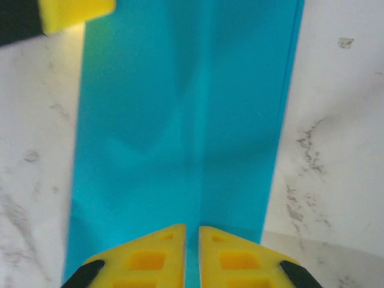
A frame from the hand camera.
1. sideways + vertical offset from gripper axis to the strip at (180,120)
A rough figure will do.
Before approaching the strip at (180,120), the arm must first move 1 centimeter left and 4 centimeters up.
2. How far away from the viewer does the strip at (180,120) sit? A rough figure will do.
The camera is separated from the strip at (180,120) by 10 centimeters.
